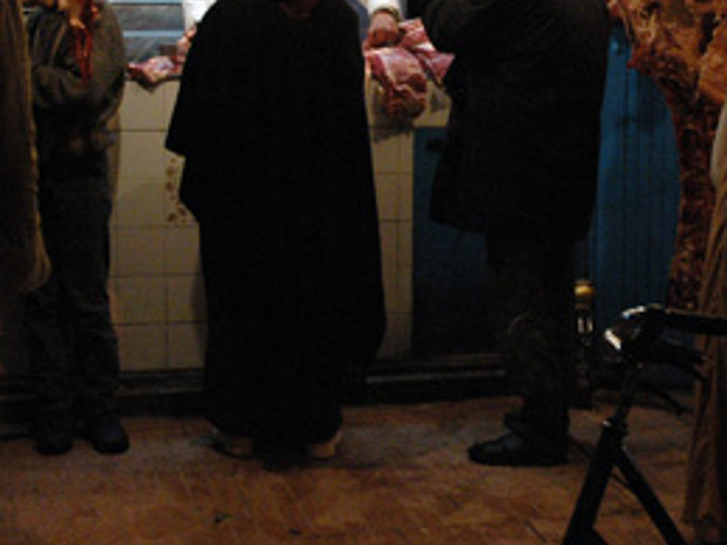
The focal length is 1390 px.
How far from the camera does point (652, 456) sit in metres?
5.80

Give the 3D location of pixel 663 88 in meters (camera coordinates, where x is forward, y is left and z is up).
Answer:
(6.11, -1.32, 0.81)

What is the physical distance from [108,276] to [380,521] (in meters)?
1.77

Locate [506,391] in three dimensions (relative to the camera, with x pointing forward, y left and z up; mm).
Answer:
(6661, -677, -560)

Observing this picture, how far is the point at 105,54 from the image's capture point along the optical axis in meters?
5.55

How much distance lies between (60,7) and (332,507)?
2.20 meters

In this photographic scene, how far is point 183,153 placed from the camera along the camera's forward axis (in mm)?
5510

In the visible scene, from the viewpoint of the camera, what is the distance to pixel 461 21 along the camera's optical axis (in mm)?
5392

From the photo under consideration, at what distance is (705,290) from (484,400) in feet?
7.37

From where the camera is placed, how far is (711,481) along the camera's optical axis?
177 inches

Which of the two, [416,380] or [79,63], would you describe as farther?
[416,380]

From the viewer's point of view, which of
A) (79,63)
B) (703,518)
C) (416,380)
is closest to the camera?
(703,518)

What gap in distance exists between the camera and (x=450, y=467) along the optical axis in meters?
5.63

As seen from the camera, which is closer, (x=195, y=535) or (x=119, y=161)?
(x=195, y=535)

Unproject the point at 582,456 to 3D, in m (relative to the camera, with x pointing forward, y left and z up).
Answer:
(5.83, -0.90, -0.75)

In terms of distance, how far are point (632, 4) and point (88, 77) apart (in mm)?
2368

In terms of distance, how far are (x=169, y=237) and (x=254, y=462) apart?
1172 millimetres

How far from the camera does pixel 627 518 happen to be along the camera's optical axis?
507 centimetres

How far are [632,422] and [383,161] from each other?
63.6 inches

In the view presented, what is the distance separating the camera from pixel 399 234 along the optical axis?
647cm

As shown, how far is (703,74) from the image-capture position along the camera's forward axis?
5898 millimetres

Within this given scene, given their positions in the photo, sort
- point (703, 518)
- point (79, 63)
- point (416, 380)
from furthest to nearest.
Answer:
point (416, 380) > point (79, 63) > point (703, 518)

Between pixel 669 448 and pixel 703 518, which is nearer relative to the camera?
pixel 703 518
